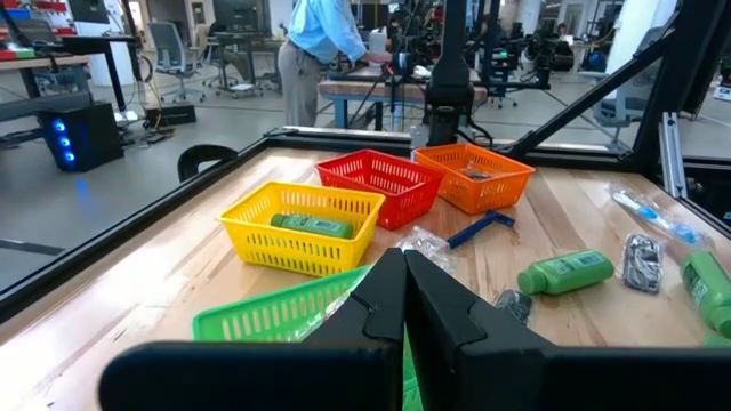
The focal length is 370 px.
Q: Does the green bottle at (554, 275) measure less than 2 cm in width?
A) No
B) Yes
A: A
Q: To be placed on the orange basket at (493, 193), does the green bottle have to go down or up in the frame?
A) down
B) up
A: B
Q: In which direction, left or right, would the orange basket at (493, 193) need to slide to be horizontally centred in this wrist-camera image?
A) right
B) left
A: B
